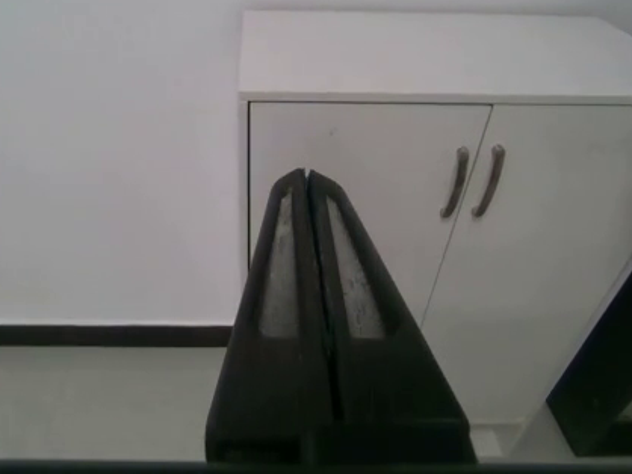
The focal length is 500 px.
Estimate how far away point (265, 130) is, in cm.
44.9
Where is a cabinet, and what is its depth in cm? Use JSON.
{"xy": [466, 59], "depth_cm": 50.1}
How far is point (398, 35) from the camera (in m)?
0.552
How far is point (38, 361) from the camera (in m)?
1.019
